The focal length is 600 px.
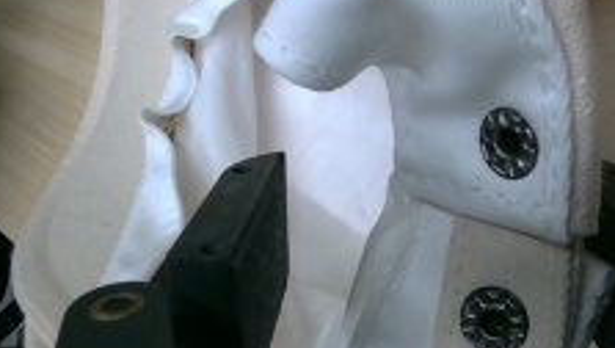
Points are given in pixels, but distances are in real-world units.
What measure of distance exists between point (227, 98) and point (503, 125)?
0.520ft

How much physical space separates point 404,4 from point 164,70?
17.9cm

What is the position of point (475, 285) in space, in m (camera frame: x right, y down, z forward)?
(0.026, 0.017, 0.090)

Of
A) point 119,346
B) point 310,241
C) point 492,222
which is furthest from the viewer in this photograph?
point 310,241

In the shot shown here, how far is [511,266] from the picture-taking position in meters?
0.09

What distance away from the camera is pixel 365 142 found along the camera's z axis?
20.0 cm

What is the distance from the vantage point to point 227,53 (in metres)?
0.23

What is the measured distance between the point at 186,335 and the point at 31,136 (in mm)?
309

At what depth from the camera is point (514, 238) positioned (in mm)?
88

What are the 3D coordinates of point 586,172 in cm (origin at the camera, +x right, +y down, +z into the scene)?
(3.5, 0.0, 7.3)

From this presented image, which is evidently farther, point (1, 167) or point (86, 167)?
point (1, 167)

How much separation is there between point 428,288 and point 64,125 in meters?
0.28

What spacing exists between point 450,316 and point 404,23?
4.5 cm

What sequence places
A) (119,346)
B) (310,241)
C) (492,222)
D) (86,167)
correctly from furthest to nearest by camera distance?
1. (86,167)
2. (310,241)
3. (492,222)
4. (119,346)

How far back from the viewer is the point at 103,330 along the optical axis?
0.07 metres

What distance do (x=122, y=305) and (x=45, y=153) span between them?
11.62 inches

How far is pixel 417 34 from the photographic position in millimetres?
89

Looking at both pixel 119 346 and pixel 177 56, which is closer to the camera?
pixel 119 346

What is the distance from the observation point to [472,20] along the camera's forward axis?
81 mm

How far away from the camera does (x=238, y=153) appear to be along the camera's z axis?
0.23 m

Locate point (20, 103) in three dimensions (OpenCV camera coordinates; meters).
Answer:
(-0.162, -0.040, 0.359)

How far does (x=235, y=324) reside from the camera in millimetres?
77

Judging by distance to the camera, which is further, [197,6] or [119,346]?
[197,6]
